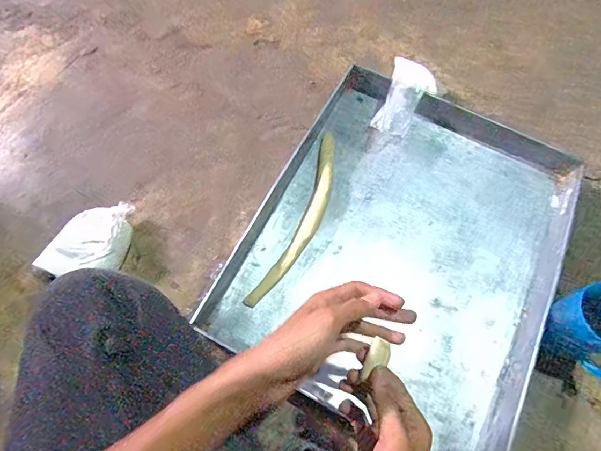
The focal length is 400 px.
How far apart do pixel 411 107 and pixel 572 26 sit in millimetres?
484

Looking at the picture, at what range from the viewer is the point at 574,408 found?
53.5cm

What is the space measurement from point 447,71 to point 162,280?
0.611 m

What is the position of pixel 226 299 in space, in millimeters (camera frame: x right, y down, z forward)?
(-106, 105, 572)

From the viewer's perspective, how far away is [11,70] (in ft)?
2.256

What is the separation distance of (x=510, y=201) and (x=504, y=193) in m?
0.016

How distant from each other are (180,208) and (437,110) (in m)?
0.455

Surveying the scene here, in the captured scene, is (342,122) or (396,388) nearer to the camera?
(396,388)

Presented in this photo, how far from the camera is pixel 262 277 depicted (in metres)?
0.586

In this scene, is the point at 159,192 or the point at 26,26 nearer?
the point at 159,192

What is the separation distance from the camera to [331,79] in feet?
2.404

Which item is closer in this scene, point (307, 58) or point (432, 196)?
point (432, 196)

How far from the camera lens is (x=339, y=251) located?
0.610 meters

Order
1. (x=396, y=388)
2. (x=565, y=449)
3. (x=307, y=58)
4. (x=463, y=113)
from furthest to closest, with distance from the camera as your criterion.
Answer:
(x=307, y=58), (x=463, y=113), (x=565, y=449), (x=396, y=388)

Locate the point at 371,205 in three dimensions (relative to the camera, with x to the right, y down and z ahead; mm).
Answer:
(112, -32, 638)

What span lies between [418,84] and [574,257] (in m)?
0.364

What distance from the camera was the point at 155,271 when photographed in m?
0.582

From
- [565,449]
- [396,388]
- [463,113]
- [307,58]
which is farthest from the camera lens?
[307,58]

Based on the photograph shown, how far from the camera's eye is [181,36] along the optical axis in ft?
2.417

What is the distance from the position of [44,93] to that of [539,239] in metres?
0.847

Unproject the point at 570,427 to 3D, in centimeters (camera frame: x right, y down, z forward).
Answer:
(35.7, 26.7, 53.0)

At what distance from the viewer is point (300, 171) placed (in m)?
0.647

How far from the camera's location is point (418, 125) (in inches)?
26.79
